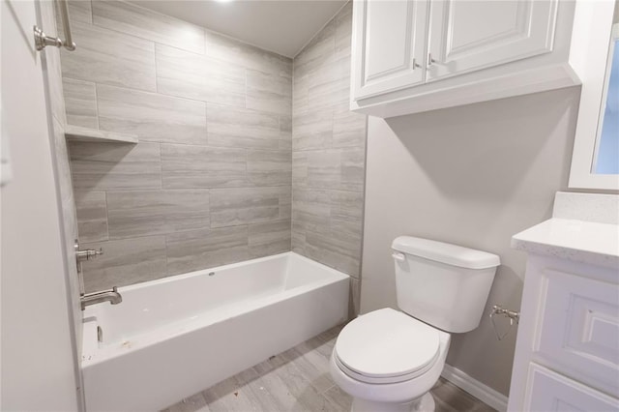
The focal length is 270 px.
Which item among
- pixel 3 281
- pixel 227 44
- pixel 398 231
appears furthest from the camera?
pixel 227 44

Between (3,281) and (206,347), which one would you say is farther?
(206,347)

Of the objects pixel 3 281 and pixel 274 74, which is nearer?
pixel 3 281

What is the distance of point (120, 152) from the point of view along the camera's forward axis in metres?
1.74

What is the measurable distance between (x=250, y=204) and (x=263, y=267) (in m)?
0.58

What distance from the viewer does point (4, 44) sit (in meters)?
0.49

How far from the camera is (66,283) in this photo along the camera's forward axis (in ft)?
3.10

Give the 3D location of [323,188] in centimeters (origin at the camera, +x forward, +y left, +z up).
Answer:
(222, -12, 15)

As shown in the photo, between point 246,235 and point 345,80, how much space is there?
1.47 metres

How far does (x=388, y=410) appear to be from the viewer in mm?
1111

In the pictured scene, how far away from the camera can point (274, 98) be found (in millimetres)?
2367

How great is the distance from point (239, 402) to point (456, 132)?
180 centimetres

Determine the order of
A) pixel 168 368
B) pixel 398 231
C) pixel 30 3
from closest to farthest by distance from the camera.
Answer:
pixel 30 3, pixel 168 368, pixel 398 231

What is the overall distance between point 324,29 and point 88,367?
2.51 metres

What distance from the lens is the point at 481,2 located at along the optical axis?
98 centimetres

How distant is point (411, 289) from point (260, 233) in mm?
1418

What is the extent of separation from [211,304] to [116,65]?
1.77m

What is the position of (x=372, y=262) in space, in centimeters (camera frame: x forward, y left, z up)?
(192, -45, -40)

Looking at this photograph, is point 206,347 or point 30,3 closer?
point 30,3

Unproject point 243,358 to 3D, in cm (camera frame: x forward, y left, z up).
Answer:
(159, 39, -89)

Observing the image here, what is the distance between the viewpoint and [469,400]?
1.42 m

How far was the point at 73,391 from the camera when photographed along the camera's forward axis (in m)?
0.97

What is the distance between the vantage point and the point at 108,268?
1781mm
